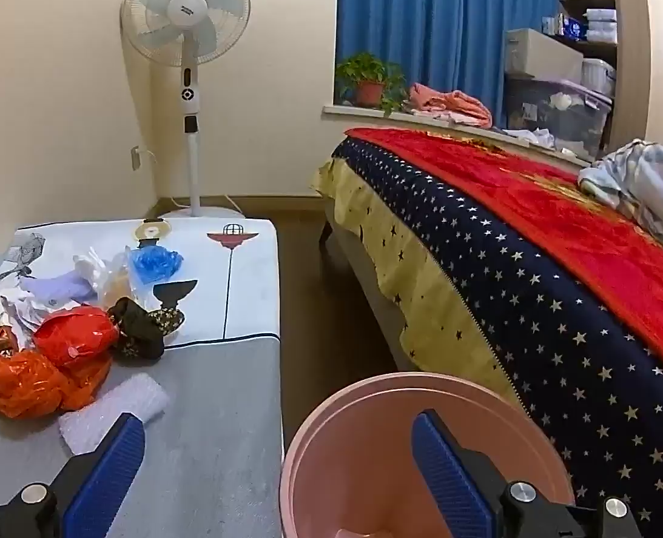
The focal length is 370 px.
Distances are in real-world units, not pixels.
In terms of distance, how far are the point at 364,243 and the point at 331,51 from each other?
105.5 centimetres

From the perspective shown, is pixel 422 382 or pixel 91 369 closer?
pixel 91 369

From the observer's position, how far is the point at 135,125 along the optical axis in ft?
3.951

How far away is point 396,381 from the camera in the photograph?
0.333 meters

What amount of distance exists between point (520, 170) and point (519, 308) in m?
0.610

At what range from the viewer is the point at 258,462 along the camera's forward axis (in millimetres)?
228

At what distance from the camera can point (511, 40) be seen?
6.347 feet

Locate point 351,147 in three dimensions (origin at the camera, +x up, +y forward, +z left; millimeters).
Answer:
(345, 1021, -63)

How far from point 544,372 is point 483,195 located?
0.265m

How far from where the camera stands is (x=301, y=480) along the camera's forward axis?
263 mm

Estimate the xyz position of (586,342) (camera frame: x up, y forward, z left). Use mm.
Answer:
(-50, 252, -214)

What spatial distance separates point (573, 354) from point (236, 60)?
61.20 inches

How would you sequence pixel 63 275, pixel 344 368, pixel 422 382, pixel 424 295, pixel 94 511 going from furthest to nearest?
pixel 344 368
pixel 424 295
pixel 63 275
pixel 422 382
pixel 94 511

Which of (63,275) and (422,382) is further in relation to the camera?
(63,275)

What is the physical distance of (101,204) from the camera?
0.940 meters

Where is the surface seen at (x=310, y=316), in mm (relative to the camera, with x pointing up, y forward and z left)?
(-133, 1039, 59)

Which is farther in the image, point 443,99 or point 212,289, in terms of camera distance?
point 443,99

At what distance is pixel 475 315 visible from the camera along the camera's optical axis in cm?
41.0

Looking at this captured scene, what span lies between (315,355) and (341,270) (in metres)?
0.456

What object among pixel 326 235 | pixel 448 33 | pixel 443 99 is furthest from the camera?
pixel 448 33

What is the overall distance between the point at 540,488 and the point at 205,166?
1.619m

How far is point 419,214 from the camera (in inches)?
22.42

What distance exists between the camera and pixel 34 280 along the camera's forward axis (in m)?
0.353
